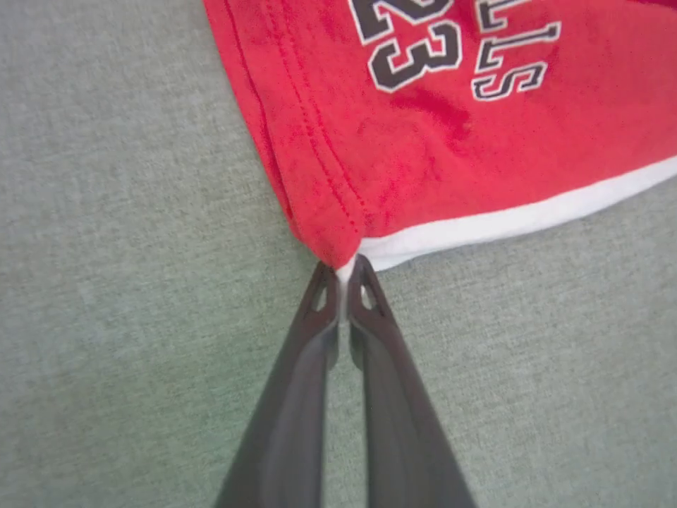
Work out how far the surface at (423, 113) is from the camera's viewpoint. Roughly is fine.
119 mm
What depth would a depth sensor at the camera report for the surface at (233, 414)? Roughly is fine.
117 mm
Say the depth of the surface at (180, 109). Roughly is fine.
114 mm
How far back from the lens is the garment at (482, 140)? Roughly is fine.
121 mm
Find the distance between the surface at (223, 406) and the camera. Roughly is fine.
116 mm
